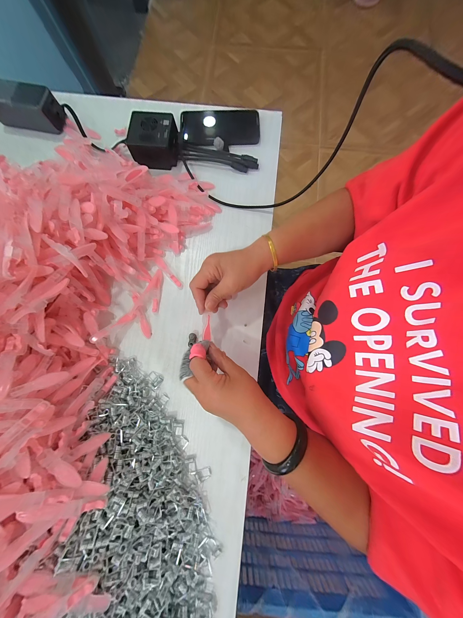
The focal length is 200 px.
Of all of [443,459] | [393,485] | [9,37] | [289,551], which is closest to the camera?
[443,459]

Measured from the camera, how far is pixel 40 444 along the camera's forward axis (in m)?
0.228

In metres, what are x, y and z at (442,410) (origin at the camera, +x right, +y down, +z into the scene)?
(0.172, 0.083, 0.161)

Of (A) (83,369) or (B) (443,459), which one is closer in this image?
(B) (443,459)

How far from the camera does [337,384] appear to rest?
23.4 centimetres

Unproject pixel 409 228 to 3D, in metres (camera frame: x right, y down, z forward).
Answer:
(0.170, -0.076, 0.188)

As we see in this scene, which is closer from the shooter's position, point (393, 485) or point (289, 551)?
point (393, 485)

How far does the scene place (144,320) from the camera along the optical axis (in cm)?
33.6

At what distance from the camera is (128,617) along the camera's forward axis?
0.231 m

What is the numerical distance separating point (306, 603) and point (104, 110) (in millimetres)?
1318

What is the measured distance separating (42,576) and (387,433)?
388 mm

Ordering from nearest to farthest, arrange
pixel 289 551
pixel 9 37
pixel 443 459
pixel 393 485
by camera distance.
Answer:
1. pixel 443 459
2. pixel 393 485
3. pixel 289 551
4. pixel 9 37

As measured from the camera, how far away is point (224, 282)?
0.264 meters

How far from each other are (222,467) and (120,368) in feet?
0.720

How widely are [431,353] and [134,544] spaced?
1.287 ft

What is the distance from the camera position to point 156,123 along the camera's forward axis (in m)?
0.346

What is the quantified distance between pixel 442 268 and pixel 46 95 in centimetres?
66.3

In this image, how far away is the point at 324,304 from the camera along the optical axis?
0.896 ft

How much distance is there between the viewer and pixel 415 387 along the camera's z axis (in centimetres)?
18.1

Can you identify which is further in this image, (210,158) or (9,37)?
(9,37)

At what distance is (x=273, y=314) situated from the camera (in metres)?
0.508

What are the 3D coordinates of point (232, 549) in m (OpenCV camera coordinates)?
(0.002, 0.341, 0.279)

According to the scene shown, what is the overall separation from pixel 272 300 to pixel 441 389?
1.192 feet
